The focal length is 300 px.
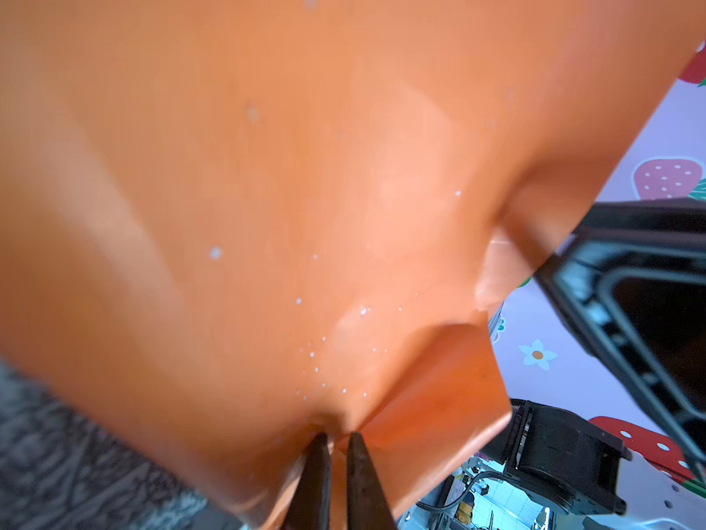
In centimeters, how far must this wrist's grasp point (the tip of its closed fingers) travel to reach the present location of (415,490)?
2.8

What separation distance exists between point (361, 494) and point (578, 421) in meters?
0.343

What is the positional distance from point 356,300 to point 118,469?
0.168 ft

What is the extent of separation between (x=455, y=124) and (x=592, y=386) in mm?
703

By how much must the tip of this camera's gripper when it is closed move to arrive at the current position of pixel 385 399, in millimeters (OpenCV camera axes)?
(17, -9, 14)

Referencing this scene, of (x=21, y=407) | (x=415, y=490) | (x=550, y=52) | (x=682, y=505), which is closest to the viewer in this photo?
(x=21, y=407)

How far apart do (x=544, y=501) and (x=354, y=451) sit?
1.128ft

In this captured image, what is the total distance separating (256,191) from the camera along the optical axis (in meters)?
0.044

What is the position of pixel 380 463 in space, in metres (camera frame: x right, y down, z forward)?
(0.009, 0.061, 0.094)

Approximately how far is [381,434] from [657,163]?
0.564 metres

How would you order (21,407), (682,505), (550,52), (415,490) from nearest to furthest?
(21,407)
(550,52)
(415,490)
(682,505)

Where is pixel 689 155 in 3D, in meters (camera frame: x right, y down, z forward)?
(0.445, -0.134, 0.419)

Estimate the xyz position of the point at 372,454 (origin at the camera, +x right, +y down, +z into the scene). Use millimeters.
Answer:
(6, 59, 96)

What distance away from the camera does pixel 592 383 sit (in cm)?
56.0

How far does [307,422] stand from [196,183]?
0.217 ft

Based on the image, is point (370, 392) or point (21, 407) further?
point (370, 392)

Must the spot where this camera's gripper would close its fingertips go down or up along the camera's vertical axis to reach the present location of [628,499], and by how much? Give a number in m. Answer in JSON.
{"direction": "down", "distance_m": 0.143}

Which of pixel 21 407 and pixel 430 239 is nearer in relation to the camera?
pixel 21 407

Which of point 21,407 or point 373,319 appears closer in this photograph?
point 21,407

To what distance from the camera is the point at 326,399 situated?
8.2 centimetres

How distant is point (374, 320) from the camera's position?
7.8 cm

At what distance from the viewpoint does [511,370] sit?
0.639 m

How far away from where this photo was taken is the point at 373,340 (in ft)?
0.275

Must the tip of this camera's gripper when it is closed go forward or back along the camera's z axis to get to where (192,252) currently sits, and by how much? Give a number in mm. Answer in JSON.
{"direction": "back", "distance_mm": 48}

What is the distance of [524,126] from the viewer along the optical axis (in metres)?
0.064

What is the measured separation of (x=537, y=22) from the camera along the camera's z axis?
0.054 metres

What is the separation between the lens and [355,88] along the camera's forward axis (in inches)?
1.78
